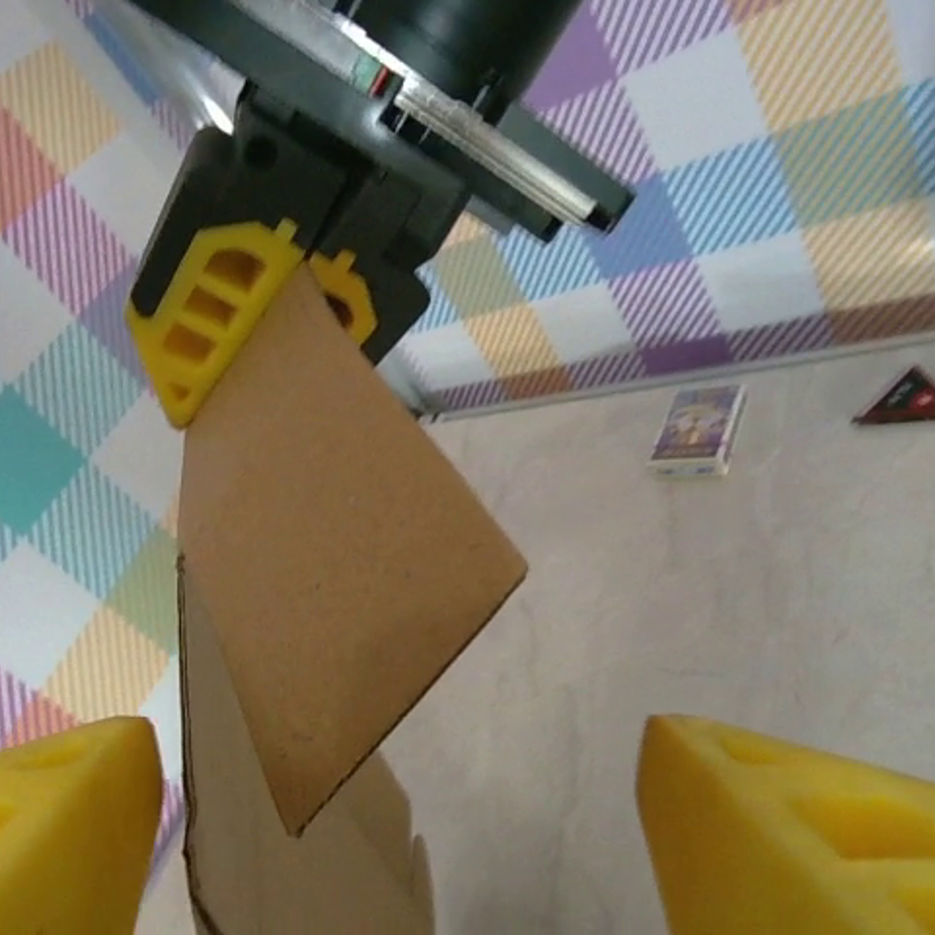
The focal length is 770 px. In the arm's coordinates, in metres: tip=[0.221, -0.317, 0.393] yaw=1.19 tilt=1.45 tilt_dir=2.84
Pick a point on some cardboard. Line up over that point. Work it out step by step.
Cardboard: at (336, 565)
Spot straight below the gripper: (398, 759)
Gap right in the picture ≈ 0.001 m
Gap up in the picture ≈ 0.019 m
Picture right, in the arm's axes = (cos(yaw), sin(yaw)) = (cos(1.19), sin(1.19)) = (0.372, 0.928)
Picture up, in the arm's axes = (-sin(yaw), cos(yaw)) = (-0.928, 0.372)
Move = gap right * picture right + gap up * picture up = 0.001 * (0.372, 0.928) + 0.019 * (-0.928, 0.372) = (-0.017, 0.008) m
Goal = tip + move = (0.221, -0.317) + (-0.017, 0.008) = (0.204, -0.309) m
Length of the move = sqrt((-0.017)^2 + 0.008^2) = 0.019 m
Lined up before moving (within 0.02 m)? 0.019 < 0.02, so yes
